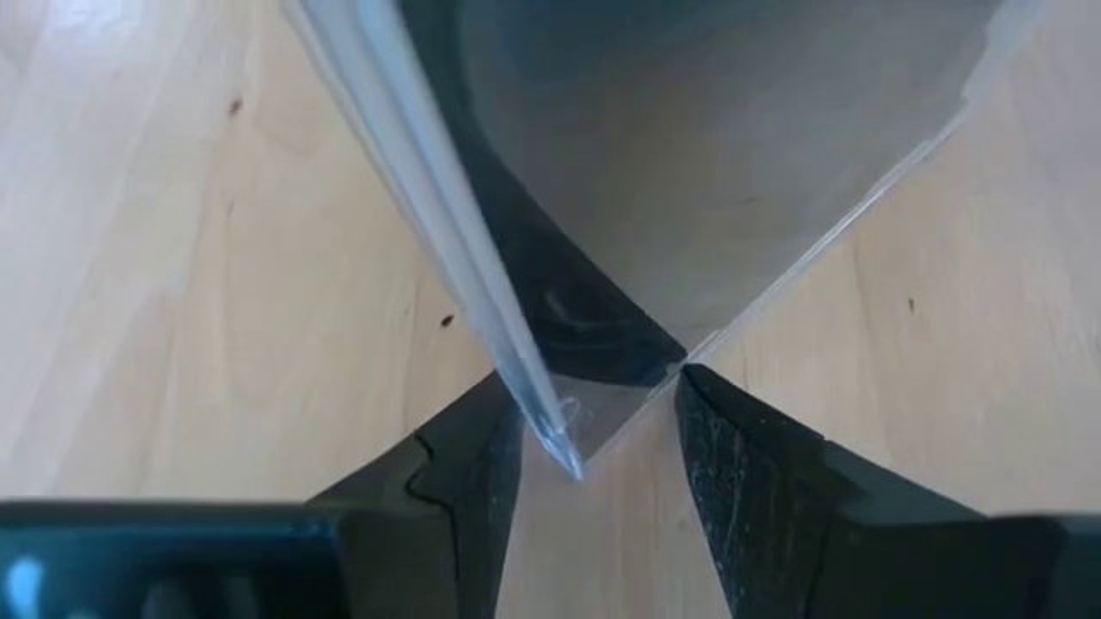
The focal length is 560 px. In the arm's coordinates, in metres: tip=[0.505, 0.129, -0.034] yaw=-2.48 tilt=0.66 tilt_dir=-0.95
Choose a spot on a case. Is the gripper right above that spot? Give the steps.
Case: pixel (577, 422)
Spot straight below the gripper: (600, 404)
Offset right in the image ≈ -0.005 m
Offset up in the image ≈ -0.004 m
Image right, in the arm's axes = (cos(yaw), sin(yaw)) = (cos(-2.48), sin(-2.48)) = (-0.789, -0.614)
Image up, in the arm's axes = (-sin(yaw), cos(yaw)) = (0.614, -0.789)
Move = offset right × image right + offset up × image up = -0.005 × (-0.789, -0.614) + (-0.004) × (0.614, -0.789) = (0.001, 0.006) m
Goal = tip + move = (0.505, 0.129) + (0.001, 0.006) = (0.506, 0.135) m
Length of the move = √(0.001² + 0.006²) = 0.006 m
Lined up (within 0.02 m)? 0.006 < 0.02, so yes
